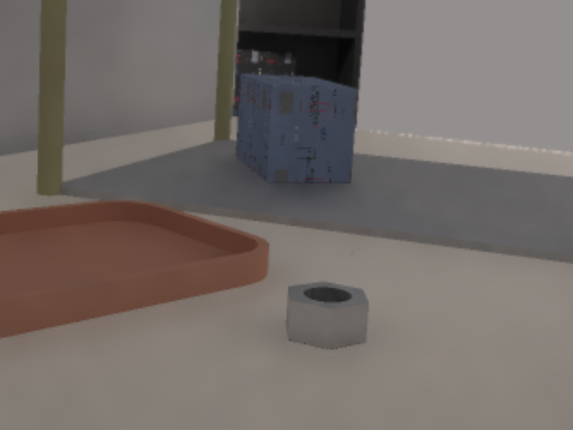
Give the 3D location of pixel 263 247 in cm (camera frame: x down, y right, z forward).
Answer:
(1.6, -1.2, 44.2)

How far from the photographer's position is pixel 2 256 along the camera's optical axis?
17.38 inches

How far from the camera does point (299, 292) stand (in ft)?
1.198

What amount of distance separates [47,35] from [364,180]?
272mm

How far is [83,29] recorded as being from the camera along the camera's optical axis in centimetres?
84.4

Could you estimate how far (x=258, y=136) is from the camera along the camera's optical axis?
69.7 cm

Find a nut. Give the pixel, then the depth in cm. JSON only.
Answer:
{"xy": [326, 317], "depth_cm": 34.8}

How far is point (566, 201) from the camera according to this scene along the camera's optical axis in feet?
2.196

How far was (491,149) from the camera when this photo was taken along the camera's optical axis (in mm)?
987

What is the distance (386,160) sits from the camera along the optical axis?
2.696ft

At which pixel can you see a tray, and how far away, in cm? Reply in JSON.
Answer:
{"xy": [30, 264], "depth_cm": 43.0}

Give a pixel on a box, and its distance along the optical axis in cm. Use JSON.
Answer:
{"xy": [295, 129], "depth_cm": 66.5}

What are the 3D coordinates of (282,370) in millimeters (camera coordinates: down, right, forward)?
(58, -1, 327)

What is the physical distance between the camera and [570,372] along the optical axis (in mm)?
341
